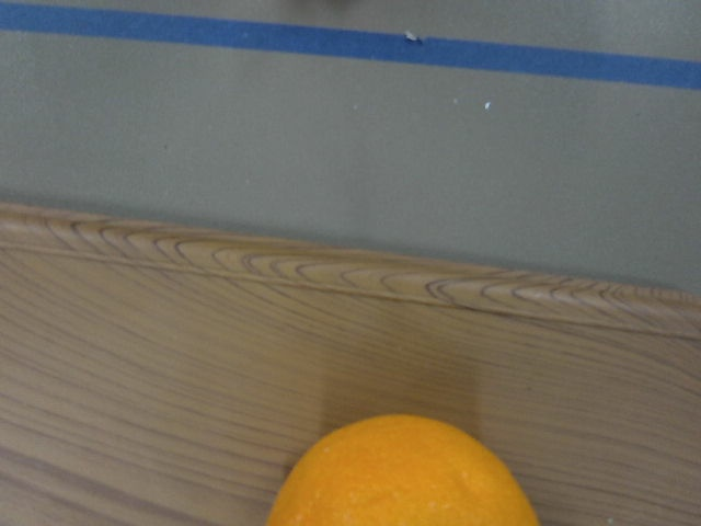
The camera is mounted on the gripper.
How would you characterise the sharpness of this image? The image is somewhat soft and lacks fine detail.
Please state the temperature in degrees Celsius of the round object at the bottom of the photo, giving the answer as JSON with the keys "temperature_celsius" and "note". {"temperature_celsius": null, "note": "The temperature cannot be determined from the photo."}
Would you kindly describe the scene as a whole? An orange, cut off by the bottom edge of the view, rests on a surface with a wood-grain pattern. Beyond the raised edge of that surface lies a plain grey area crossed by a blue strip. A few small pale specks are scattered on the grey area.
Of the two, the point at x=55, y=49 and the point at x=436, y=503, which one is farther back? The point at x=55, y=49.
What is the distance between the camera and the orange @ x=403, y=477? 118mm.
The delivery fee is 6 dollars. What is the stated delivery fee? The stated delivery fee is 6 dollars.
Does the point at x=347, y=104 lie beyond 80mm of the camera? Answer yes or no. Yes.
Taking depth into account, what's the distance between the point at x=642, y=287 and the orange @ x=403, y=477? 117mm.
